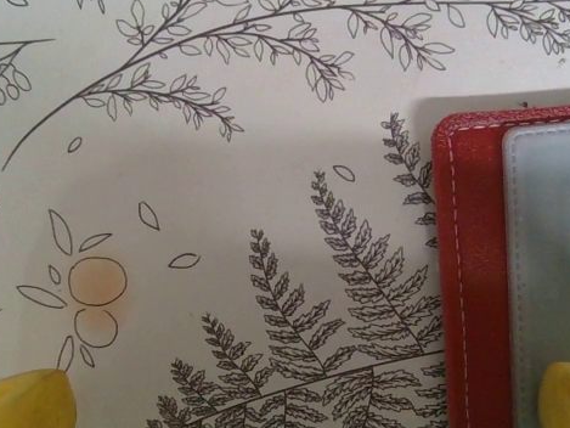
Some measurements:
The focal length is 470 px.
Compute the depth of pixel (192,46) in camera coordinates. (in mm)
=> Estimated at 101 mm.
Determine whether pixel (3,157) is positioned at a distance of less than 40 mm from the camera. (yes/no)
=> No.
how far is it pixel (536,13) to pixel (123,90)
(in mm)
=> 90 mm or so.
Say how far pixel (362,375) is from pixel (116,181). (in mm)
=> I'd say 68 mm.
